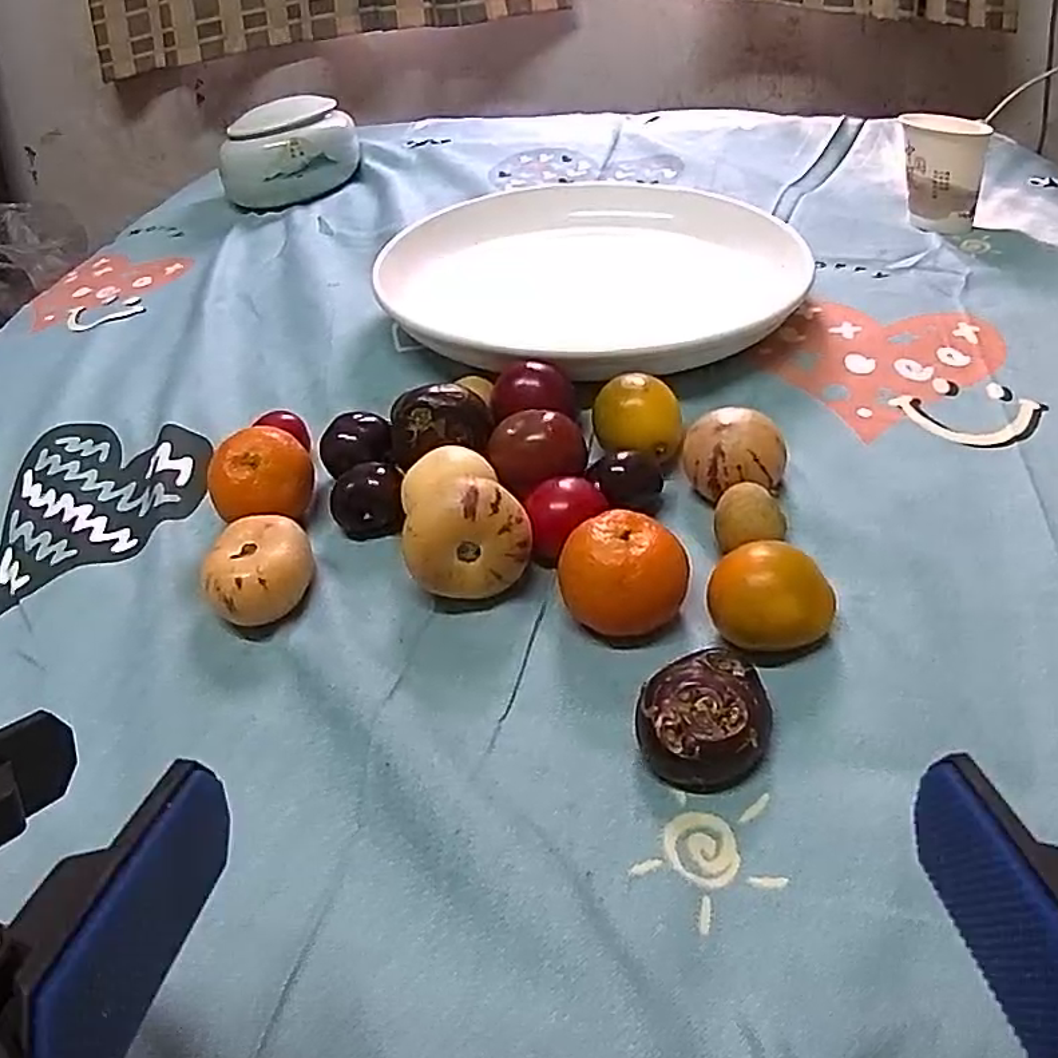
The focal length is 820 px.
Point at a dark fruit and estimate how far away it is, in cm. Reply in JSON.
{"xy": [704, 717], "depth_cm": 23.3}
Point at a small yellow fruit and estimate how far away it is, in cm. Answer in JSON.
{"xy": [748, 511], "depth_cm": 29.9}
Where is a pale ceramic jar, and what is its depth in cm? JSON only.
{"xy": [294, 149], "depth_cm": 65.4}
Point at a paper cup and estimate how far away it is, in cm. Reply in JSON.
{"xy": [948, 149], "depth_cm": 50.1}
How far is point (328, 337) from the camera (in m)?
0.468
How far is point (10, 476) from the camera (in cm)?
38.5
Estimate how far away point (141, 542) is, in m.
0.337
